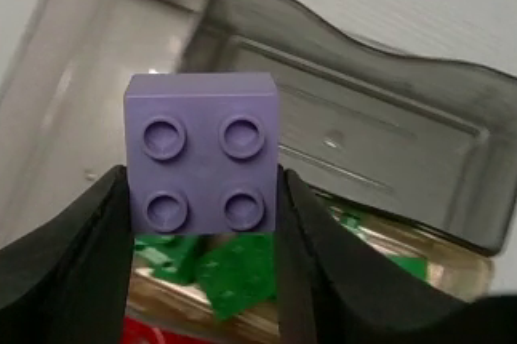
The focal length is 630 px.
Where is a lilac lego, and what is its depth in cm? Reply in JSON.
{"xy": [202, 132], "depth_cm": 12.7}
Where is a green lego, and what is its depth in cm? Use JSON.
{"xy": [237, 271], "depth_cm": 29.6}
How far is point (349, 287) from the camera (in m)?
0.08
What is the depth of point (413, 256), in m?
0.28
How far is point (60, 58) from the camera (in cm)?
36.5
